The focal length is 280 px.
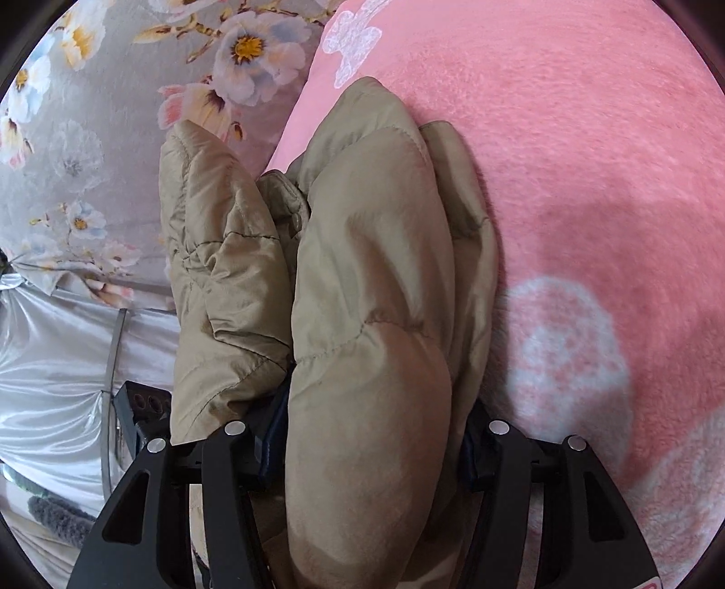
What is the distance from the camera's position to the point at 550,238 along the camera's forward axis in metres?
0.07

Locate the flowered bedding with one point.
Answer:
(90, 136)

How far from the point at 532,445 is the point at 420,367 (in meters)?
0.04

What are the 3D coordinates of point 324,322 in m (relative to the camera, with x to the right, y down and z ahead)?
(-0.012, 0.005, 0.081)

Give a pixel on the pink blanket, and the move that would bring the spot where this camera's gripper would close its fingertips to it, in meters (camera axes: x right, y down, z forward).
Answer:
[589,181], offset (0.069, -0.074, -0.070)

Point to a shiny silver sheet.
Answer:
[50, 372]

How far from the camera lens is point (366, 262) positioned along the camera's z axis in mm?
78

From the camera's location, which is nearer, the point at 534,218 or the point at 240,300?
the point at 534,218

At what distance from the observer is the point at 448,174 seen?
3.95 inches

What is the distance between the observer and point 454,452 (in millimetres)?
75

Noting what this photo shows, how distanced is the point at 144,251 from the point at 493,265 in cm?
97.2

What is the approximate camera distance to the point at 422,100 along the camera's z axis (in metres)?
0.14

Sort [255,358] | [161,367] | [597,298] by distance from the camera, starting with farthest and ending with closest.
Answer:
[161,367], [255,358], [597,298]

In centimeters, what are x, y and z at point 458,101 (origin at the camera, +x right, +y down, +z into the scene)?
(4.8, -10.4, 11.1)

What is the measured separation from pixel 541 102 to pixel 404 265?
90 millimetres

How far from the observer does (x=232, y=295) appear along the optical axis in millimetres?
107

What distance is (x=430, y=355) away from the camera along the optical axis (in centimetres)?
7.3

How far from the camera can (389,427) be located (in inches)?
2.38

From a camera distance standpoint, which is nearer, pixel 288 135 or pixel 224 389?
pixel 224 389

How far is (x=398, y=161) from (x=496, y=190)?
3.9cm
